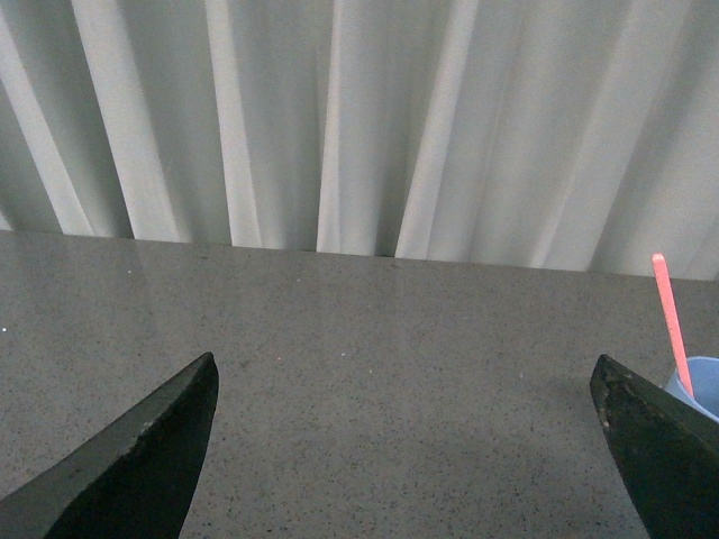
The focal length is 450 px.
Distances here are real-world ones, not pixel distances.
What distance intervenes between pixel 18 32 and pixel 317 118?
37.3 centimetres

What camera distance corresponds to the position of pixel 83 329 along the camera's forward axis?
522mm

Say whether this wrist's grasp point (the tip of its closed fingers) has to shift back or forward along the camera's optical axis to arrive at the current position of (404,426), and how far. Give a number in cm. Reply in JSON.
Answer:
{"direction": "forward", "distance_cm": 31.3}

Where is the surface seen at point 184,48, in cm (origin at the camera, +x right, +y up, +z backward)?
(-21.9, 28.5, -55.8)

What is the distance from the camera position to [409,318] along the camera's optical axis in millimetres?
557

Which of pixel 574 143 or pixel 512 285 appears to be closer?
pixel 574 143

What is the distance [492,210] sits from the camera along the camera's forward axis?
645 mm

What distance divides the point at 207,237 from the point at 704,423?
72.3 centimetres

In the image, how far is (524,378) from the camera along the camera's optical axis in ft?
1.543

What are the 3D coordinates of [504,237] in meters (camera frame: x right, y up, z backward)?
(0.218, 0.058, -0.670)

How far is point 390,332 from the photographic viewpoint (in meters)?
0.532

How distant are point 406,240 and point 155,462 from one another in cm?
60.3

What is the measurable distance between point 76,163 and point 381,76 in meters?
0.454

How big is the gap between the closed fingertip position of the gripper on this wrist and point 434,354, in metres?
0.411

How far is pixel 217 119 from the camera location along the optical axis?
1.977 ft

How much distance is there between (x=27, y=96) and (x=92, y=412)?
439 mm

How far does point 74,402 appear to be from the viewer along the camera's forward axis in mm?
428

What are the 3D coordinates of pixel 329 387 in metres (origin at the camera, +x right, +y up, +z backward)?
(-0.030, -0.113, -0.452)

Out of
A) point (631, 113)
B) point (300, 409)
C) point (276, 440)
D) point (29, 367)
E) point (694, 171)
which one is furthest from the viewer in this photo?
point (694, 171)

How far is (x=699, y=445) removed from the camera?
0.234 ft

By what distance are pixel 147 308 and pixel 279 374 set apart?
21.4cm

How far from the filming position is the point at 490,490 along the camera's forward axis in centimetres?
36.0

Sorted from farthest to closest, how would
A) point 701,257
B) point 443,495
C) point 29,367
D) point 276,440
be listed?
1. point 701,257
2. point 29,367
3. point 276,440
4. point 443,495

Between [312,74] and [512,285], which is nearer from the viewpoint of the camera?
[312,74]

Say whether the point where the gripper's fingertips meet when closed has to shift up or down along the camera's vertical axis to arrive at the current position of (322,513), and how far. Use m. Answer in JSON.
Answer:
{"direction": "down", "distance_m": 0.160}

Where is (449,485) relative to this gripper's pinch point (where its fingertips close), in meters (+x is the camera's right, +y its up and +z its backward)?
(0.065, -0.149, -0.261)
